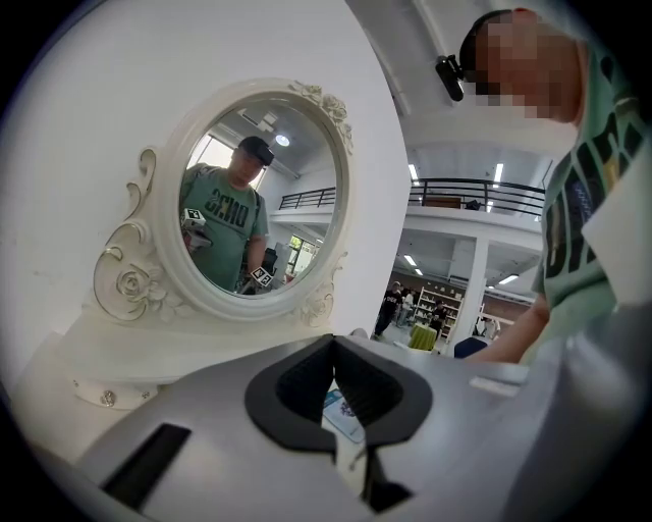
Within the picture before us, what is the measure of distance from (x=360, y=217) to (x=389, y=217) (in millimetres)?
395

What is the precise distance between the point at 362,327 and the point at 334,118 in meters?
1.056

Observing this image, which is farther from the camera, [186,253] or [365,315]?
[365,315]

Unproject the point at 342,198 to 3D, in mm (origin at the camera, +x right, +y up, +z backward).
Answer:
(53, 231, -545)

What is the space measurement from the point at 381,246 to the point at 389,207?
0.826 ft

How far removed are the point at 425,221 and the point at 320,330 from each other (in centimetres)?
302.2

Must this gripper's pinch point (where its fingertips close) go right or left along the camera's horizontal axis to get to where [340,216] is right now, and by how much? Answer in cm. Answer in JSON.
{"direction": "right", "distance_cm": 3.7}

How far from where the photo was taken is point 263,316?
1.218 feet

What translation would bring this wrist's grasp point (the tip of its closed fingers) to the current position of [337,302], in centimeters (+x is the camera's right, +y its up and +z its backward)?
(3.1, -12.1, -51.7)

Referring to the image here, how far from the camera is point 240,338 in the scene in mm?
347

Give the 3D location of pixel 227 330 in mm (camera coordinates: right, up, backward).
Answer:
(-247, -173, -319)

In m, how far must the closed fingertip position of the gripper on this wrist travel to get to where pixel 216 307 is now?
0.304

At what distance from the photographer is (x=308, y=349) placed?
0.084 metres

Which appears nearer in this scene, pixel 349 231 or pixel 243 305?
pixel 243 305

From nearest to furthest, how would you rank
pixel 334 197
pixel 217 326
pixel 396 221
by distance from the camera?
pixel 217 326, pixel 334 197, pixel 396 221

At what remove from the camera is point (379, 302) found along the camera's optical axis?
1.093 metres

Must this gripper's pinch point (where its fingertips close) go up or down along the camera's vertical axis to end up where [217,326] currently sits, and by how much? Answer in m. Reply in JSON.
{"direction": "down", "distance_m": 0.102}

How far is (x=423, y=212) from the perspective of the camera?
266.6 cm

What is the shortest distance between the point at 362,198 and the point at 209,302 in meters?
0.626

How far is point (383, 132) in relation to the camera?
69.1 centimetres

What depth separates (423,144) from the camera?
327.2cm

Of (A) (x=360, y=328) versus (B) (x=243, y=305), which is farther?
(A) (x=360, y=328)

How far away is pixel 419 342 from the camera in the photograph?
125.64 inches

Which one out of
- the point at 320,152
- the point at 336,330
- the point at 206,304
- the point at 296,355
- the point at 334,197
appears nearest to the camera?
the point at 296,355

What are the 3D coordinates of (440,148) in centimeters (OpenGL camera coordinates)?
(306.6, 307.3, -309.2)

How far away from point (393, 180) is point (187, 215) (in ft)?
3.396

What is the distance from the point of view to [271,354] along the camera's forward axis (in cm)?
7.5
